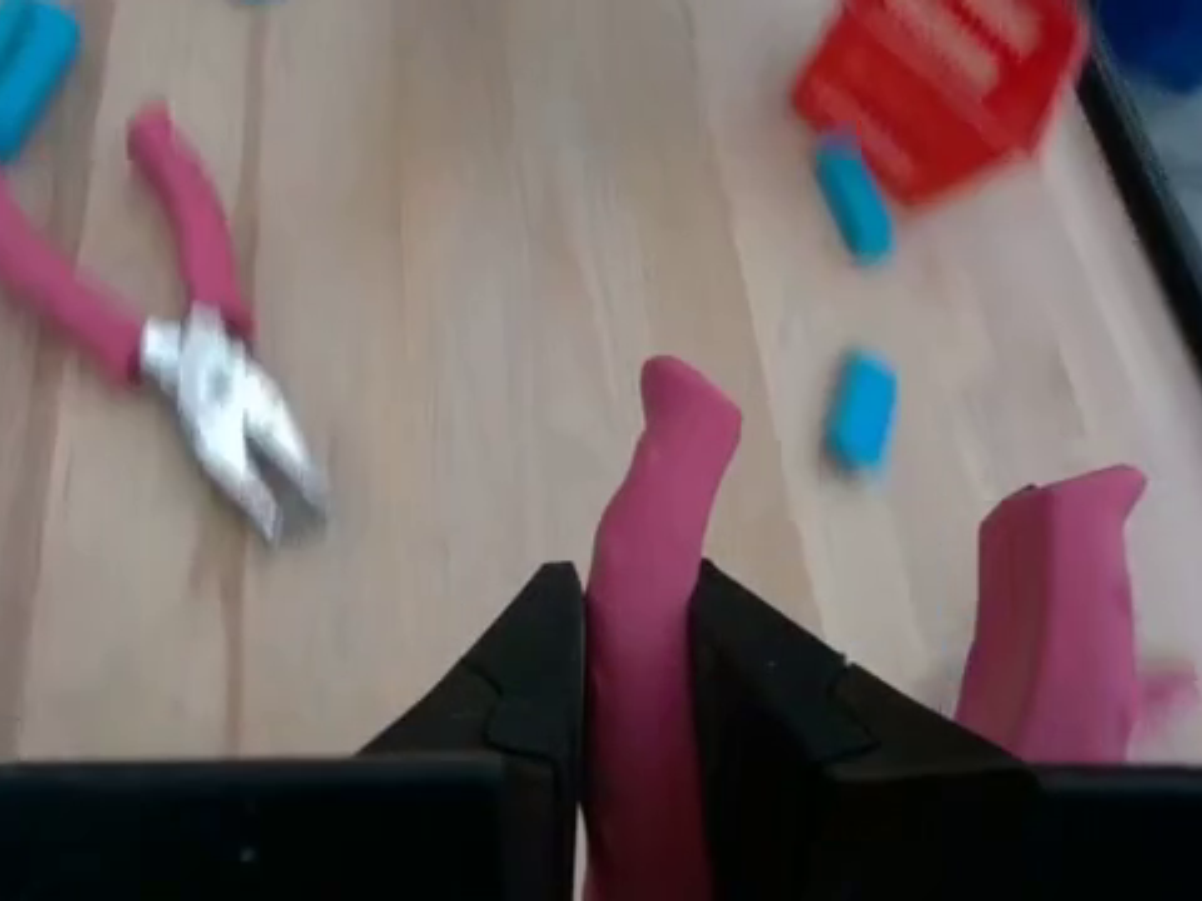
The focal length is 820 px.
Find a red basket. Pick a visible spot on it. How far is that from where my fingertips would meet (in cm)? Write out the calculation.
Where the fingertips would meet: at (622, 592), depth ≈ 10.9 cm
Red basket: at (937, 76), depth ≈ 33.6 cm
Ahead = object depth − fingertip depth = 33.6 − 10.9 = 22.7 cm
Right of the fingertips ≈ 15.4 cm
Down from the fingertips ≈ -17.6 cm
Total distance = √(ahead² + right² + down²) = √(22.7² + 15.4² + (-17.6)²) = 32.6 cm
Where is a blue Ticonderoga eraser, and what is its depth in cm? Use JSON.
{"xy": [8, 71], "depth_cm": 22.7}
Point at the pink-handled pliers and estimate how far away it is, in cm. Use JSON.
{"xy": [186, 354], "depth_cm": 21.3}
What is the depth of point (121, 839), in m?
0.036
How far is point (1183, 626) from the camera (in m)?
0.349
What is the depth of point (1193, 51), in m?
2.494
